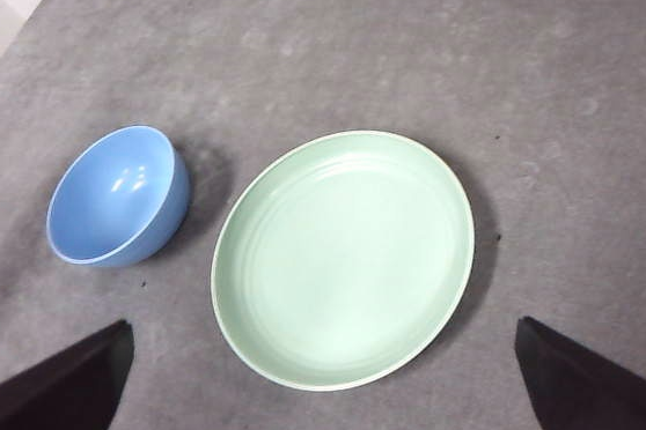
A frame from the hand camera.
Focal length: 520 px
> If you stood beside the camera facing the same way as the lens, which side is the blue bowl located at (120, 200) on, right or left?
Left.
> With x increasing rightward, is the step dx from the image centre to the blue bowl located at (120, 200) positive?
No.
